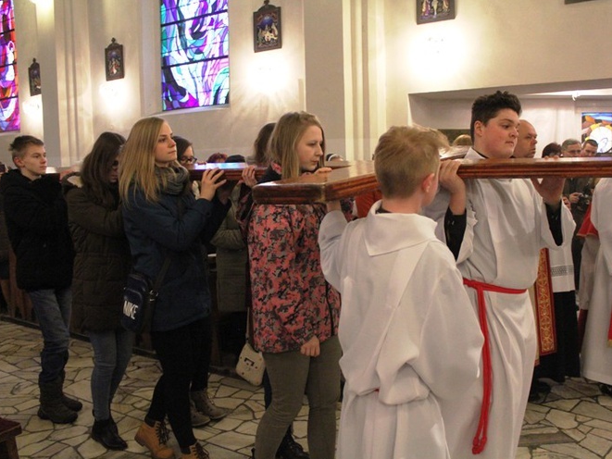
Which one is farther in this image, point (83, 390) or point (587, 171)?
point (83, 390)

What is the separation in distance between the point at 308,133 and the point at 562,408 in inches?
110

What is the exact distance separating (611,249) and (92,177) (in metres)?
3.36

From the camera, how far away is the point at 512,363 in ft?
8.52

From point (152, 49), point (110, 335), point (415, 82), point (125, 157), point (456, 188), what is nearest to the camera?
point (456, 188)

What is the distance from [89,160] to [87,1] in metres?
9.98

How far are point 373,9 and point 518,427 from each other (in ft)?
22.8

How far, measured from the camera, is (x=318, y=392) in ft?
9.63

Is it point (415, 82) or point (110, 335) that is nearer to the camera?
point (110, 335)

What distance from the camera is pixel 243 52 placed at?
10118 millimetres

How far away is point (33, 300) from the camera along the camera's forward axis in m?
4.29

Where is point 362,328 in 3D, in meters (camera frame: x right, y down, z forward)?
(0.17, 0.30, 2.01)

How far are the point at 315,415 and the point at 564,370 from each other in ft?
8.07

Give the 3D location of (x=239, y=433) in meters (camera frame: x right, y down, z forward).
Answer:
(-0.42, 1.27, 4.08)

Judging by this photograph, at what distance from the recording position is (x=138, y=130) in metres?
3.13

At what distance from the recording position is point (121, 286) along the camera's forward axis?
3.73m

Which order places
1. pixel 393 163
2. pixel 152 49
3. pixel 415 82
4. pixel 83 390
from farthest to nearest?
pixel 152 49
pixel 415 82
pixel 83 390
pixel 393 163

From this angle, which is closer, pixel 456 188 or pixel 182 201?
pixel 456 188

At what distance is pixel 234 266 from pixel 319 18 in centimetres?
490

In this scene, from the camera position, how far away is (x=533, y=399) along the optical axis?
4.49 m

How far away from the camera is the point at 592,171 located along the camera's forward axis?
2.07 m

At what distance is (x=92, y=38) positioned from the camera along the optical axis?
12385 mm

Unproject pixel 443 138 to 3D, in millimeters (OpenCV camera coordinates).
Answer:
(456, -304, 2167)
